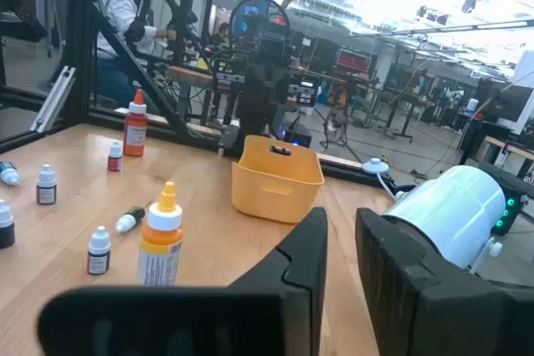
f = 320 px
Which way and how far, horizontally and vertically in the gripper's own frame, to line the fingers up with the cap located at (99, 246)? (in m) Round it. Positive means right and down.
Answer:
(-0.20, 0.11)
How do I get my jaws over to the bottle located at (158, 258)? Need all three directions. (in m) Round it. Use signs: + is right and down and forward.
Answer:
(-0.14, 0.10, 0.13)
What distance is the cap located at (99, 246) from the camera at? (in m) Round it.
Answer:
0.29
